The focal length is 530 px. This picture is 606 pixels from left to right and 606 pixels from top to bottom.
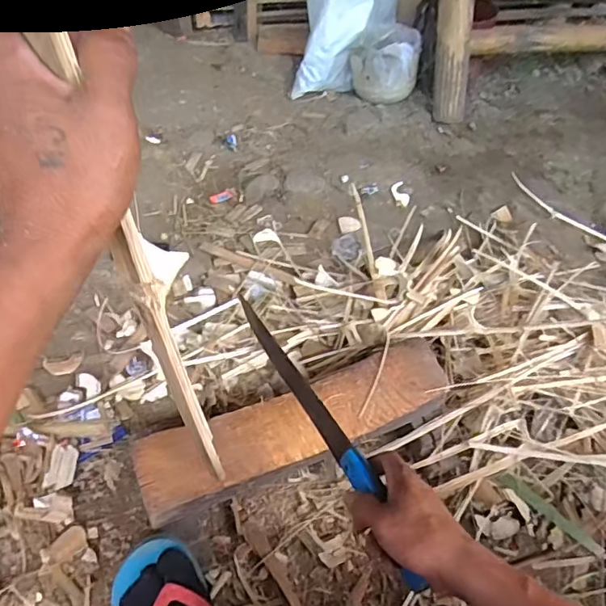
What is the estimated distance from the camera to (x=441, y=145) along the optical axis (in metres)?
1.354

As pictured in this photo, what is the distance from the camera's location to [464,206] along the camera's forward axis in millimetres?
1217

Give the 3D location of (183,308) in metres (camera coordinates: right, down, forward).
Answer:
(-0.215, 0.009, 0.952)

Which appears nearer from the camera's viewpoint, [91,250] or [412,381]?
[91,250]

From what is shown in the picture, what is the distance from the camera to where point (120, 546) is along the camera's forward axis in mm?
701

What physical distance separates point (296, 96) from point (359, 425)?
1.040 metres

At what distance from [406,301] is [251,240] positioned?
1.206 ft

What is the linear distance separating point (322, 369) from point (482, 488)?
302mm

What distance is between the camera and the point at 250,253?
41.98 inches

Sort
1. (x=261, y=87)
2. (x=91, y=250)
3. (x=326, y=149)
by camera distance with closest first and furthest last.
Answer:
(x=91, y=250) → (x=326, y=149) → (x=261, y=87)

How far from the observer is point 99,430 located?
2.638 feet

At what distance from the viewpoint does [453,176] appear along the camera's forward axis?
1272 mm

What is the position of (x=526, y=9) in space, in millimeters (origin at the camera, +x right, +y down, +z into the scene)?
(763, -1003, 1810)

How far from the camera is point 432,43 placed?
1408mm

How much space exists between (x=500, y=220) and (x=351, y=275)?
435mm

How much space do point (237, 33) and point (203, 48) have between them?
11.9 centimetres

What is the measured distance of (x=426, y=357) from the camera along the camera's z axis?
2.569 ft

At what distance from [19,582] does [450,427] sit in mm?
597

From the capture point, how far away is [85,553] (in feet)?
2.240

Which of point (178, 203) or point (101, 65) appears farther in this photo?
point (178, 203)

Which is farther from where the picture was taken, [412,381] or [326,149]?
[326,149]

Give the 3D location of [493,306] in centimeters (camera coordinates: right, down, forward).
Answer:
(33.4, 0.6, 93.1)

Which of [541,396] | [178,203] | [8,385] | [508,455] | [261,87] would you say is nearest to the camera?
[8,385]
